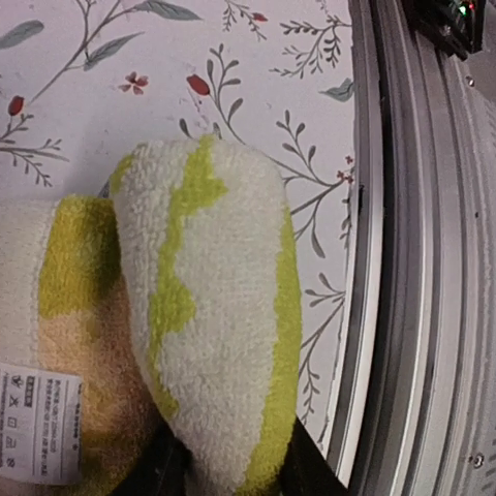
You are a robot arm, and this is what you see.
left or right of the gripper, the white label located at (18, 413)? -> left
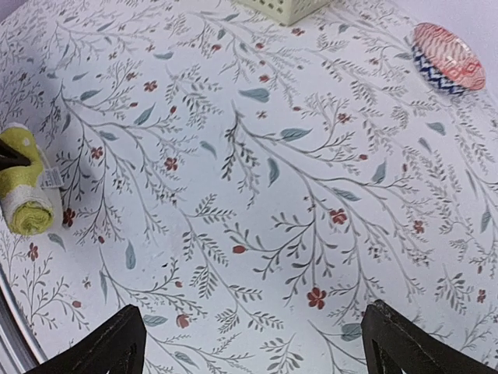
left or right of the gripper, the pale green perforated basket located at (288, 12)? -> right
